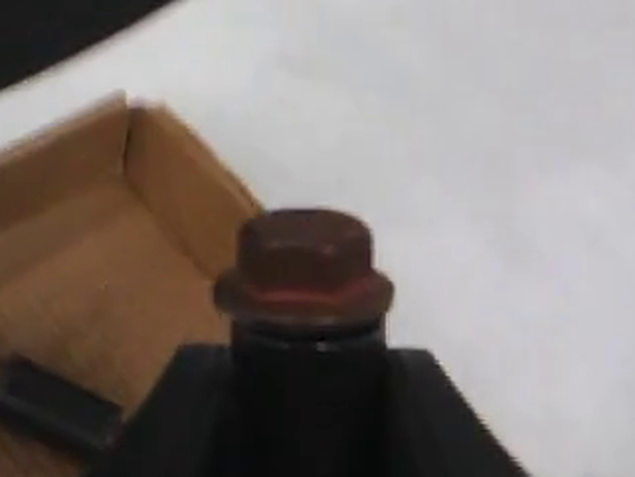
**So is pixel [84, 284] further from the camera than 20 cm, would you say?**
yes

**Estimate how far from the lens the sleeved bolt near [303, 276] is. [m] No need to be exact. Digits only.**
0.11

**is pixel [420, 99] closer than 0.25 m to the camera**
no

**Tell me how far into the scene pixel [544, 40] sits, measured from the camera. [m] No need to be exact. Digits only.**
0.46

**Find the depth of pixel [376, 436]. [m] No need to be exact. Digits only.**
0.11

